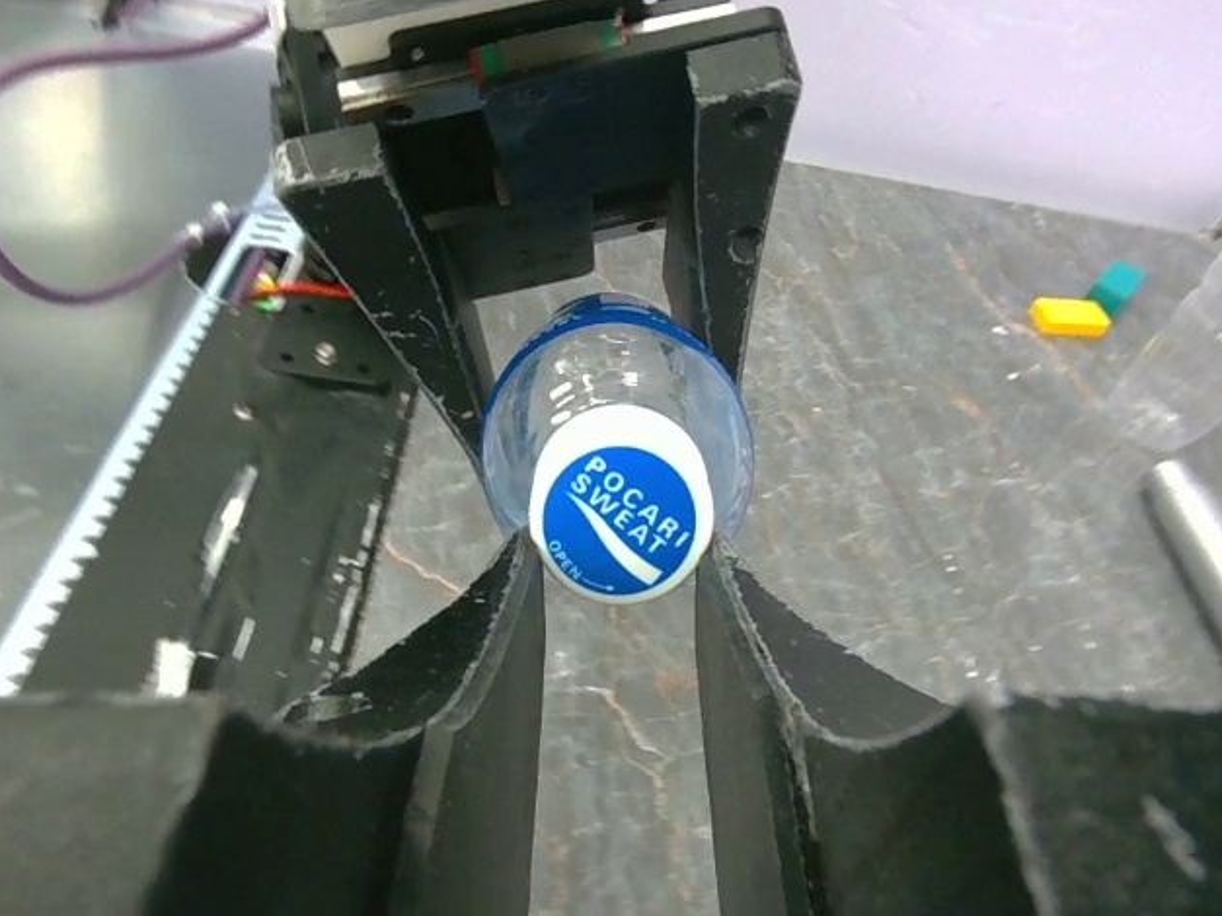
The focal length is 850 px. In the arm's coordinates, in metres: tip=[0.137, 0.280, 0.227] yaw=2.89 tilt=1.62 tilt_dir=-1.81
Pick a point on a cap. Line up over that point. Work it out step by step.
Cap: at (620, 503)
Spot straight below the gripper: (624, 545)
Offset right in the picture ≈ -0.004 m
Offset up in the picture ≈ -0.004 m
Picture right, in the arm's axes = (cos(yaw), sin(yaw)) = (cos(2.89), sin(2.89)) = (-0.969, 0.249)
Picture up, in the arm's axes = (-sin(yaw), cos(yaw)) = (-0.249, -0.969)
Move = offset right * picture right + offset up * picture up = -0.004 * (-0.969, 0.249) + (-0.004) * (-0.249, -0.969) = (0.005, 0.003) m
Goal = tip + move = (0.137, 0.280) + (0.005, 0.003) = (0.142, 0.283) m
Distance to move = sqrt(0.005^2 + 0.003^2) = 0.006 m
Lined up before the move (within 0.02 m)? 0.006 < 0.02, so yes
